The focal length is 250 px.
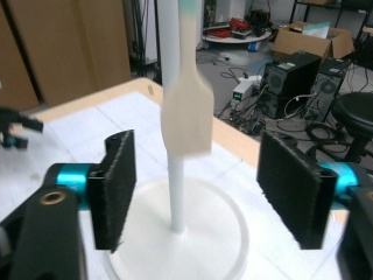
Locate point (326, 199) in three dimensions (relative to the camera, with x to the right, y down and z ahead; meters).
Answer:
(0.040, 0.017, 0.074)

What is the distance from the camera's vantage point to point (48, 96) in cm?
176.0

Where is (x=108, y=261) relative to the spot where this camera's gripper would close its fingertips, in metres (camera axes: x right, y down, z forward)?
(-0.109, 0.159, 0.230)

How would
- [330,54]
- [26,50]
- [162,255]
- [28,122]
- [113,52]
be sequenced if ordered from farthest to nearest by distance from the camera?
[330,54] > [113,52] > [26,50] > [28,122] > [162,255]

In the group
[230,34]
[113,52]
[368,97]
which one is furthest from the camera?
[230,34]

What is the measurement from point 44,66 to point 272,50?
93.17 inches

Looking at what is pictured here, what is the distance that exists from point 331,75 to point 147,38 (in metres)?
1.38

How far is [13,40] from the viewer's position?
1.55 metres

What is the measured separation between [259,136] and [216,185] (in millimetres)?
1339

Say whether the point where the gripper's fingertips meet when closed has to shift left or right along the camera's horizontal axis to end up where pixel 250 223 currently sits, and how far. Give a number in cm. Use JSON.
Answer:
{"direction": "right", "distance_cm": 9.6}

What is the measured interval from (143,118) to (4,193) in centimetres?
33.5

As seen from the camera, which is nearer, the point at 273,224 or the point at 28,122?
the point at 273,224

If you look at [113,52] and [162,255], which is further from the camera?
[113,52]

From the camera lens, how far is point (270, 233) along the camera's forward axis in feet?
1.25

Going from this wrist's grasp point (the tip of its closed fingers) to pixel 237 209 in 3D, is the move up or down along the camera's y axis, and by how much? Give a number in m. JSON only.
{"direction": "down", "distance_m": 0.099}

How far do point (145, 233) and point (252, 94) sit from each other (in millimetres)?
1811

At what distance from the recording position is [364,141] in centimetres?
116.1

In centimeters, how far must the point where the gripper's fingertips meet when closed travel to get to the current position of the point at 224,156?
40.5

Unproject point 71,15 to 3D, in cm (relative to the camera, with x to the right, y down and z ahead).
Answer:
(-76.4, -82.6, 162.8)

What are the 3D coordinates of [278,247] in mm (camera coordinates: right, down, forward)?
(130, 151, 365)

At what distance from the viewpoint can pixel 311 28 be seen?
2509 mm

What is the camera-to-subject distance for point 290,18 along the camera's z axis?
3.11 meters

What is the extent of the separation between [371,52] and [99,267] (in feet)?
9.86

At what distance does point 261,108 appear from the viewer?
1.86 metres

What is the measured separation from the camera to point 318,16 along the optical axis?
2977 mm

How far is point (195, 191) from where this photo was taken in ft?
1.40

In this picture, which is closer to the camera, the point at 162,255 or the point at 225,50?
the point at 162,255
